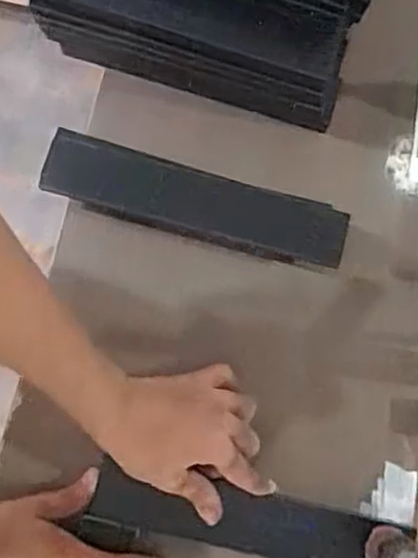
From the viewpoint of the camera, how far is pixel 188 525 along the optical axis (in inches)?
25.64

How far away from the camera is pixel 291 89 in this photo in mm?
625

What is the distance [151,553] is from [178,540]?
0.03 meters

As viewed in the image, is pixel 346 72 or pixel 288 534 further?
pixel 346 72

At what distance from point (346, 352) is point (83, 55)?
1.299 ft

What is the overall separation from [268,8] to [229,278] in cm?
26.0

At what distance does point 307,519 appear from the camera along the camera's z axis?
65.0 cm

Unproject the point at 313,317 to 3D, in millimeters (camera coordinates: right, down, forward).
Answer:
(102, 36, 687)

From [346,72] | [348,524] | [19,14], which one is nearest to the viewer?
[348,524]

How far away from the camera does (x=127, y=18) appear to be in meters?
0.59

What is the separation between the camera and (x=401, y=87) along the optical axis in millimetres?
708

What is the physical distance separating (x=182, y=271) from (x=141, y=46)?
22.2 centimetres

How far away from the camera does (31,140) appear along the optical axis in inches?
63.28

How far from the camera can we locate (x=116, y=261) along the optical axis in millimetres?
686

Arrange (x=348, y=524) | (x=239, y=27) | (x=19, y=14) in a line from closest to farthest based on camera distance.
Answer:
(x=239, y=27) → (x=348, y=524) → (x=19, y=14)

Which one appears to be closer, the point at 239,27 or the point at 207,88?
the point at 239,27

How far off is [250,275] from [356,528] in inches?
9.56

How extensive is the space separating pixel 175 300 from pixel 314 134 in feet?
0.73

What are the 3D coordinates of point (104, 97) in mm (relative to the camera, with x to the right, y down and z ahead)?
(-110, -191, 708)

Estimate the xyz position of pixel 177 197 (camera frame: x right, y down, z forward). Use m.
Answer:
(-0.029, -0.077, 0.647)

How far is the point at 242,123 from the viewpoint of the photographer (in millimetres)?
710

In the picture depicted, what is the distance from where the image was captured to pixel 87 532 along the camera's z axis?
639 mm

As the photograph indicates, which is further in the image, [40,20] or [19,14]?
[19,14]
